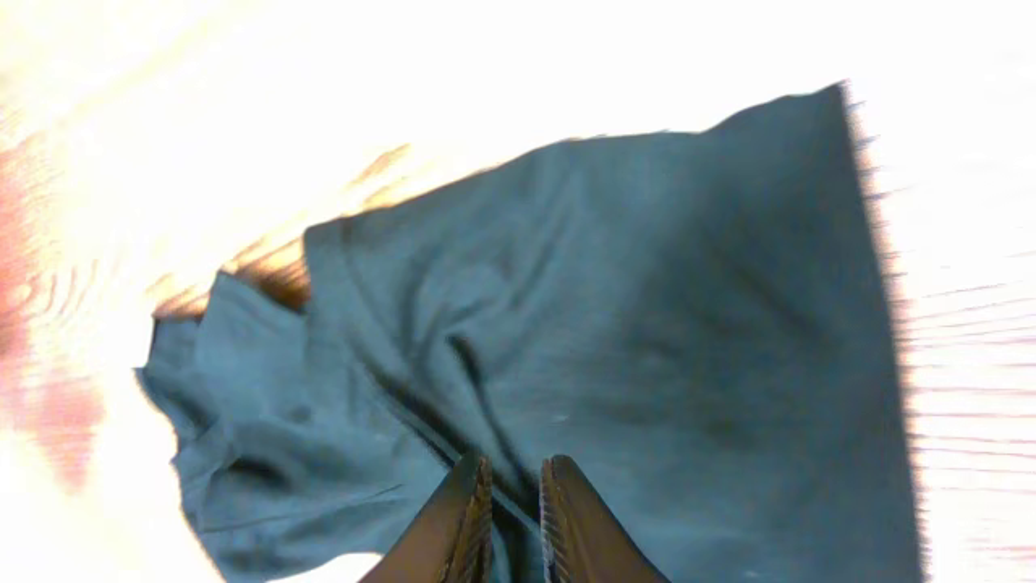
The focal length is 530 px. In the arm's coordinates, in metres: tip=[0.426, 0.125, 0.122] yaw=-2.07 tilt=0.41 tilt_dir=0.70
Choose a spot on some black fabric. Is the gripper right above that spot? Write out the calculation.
Black fabric: at (609, 308)
Spot straight below the gripper: (638, 292)
Gap right in the image ≈ -0.011 m
Gap up in the image ≈ -0.008 m
Image right, in the arm's axes = (cos(yaw), sin(yaw)) = (cos(-2.07), sin(-2.07)) = (-0.479, -0.878)
Image up, in the arm's axes = (-sin(yaw), cos(yaw)) = (0.878, -0.479)
Move = gap right × image right + gap up × image up = -0.011 × (-0.479, -0.878) + (-0.008) × (0.878, -0.479) = (-0.002, 0.013) m
Target = tip + move = (0.426, 0.125) + (-0.002, 0.013) = (0.424, 0.138) m
Distance to move = √((-0.002)² + 0.013²) = 0.013 m
Lined up (within 0.02 m)? 0.013 < 0.02, so yes
